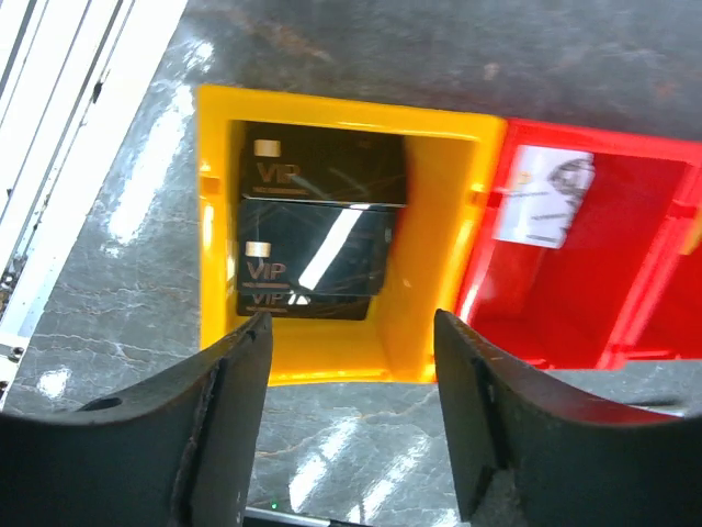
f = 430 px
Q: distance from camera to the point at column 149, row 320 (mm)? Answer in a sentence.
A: The estimated depth of the point at column 149, row 320 from the camera is 263 millimeters.
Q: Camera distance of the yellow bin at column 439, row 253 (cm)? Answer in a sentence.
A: Measured from the camera, the yellow bin at column 439, row 253 is 21.0 centimeters away.
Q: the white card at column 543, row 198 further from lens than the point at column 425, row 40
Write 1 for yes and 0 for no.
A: 1
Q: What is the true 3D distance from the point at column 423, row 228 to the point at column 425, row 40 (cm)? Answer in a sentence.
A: Taking depth into account, the point at column 423, row 228 and the point at column 425, row 40 are 10.1 centimeters apart.
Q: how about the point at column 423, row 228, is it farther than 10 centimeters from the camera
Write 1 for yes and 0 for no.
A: 1
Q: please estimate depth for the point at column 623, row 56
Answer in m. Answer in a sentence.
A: Measured from the camera, the point at column 623, row 56 is 0.259 meters away.
